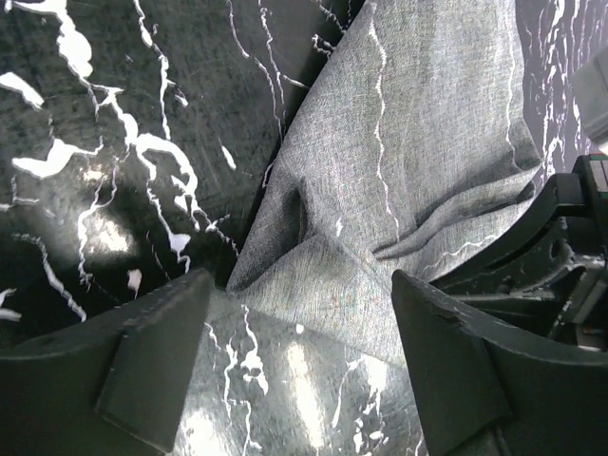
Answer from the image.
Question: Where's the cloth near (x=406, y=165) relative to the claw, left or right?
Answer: Right

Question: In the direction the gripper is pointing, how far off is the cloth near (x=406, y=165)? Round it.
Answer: 10 centimeters

